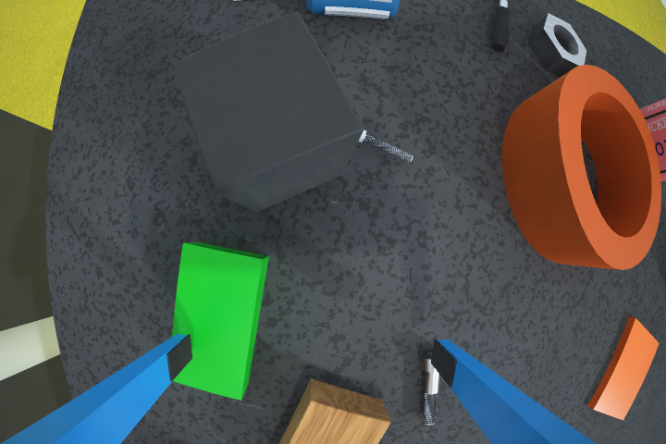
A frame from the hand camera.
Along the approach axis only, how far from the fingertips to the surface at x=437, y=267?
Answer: 1.1 inches.
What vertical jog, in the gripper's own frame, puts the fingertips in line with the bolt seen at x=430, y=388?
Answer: Down: 1.2 inches.
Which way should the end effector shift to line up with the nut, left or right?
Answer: Right.
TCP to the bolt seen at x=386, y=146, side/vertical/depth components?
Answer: Right: 1.4 inches; up: 3.5 inches; forward: 1.0 inches.
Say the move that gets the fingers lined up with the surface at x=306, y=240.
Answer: Left: 0.1 inches; up: 1.8 inches.
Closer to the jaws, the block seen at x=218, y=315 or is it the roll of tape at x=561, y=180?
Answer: The block.
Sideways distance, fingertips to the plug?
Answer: Right: 4.6 inches.
